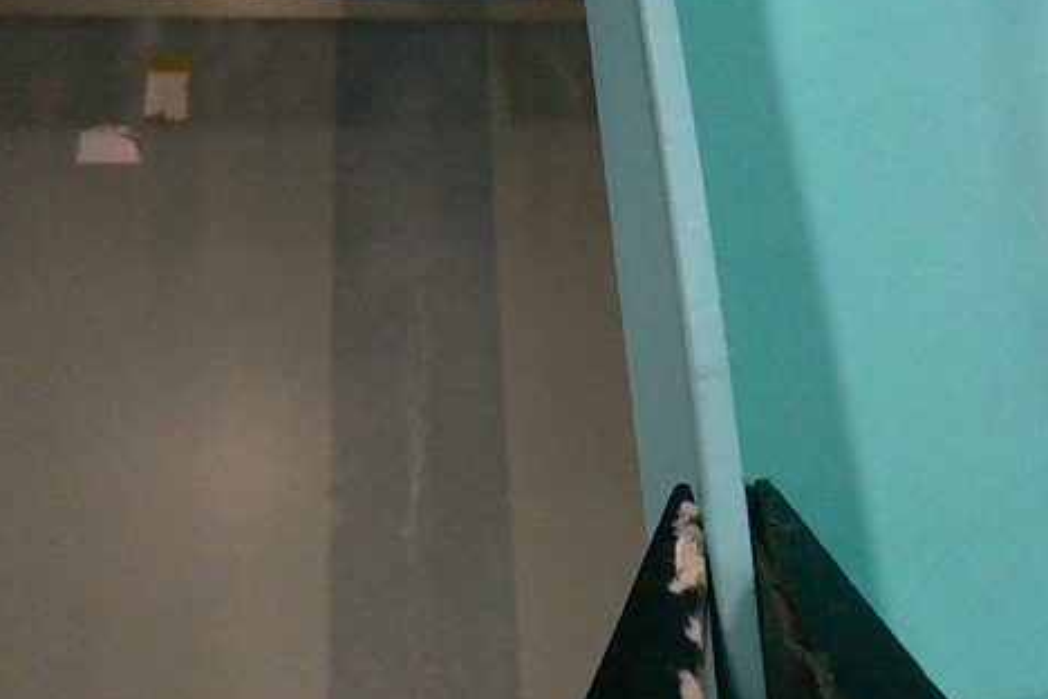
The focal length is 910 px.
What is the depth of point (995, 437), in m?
0.20
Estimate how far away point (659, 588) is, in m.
0.08
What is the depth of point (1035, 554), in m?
0.20
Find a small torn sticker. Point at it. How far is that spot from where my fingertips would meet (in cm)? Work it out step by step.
Where the fingertips would meet: pixel (717, 516), depth ≈ 10.0 cm
Small torn sticker: pixel (108, 146), depth ≈ 95.3 cm
Forward = object depth - fingertip depth = 95.3 - 10.0 = 85.3 cm
Right of the fingertips ≈ -56.7 cm
Down from the fingertips ≈ -19.6 cm
Total distance = √(forward² + right² + down²) = √(85.3² + (-56.7)² + (-19.6)²) = 104.3 cm
